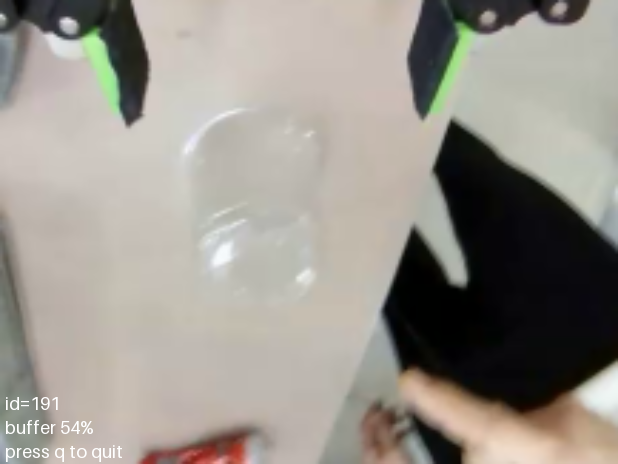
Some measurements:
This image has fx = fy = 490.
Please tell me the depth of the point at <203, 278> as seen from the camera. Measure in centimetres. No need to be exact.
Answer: Roughly 34 centimetres.
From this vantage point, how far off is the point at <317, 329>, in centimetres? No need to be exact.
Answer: I'd estimate 37 centimetres.
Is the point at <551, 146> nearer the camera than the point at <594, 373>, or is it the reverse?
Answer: The point at <594, 373> is closest.
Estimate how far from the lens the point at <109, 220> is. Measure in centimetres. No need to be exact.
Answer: The depth is 31 centimetres.
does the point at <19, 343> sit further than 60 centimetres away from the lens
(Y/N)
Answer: N
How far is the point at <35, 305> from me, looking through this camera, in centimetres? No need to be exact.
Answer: About 34 centimetres from the camera.
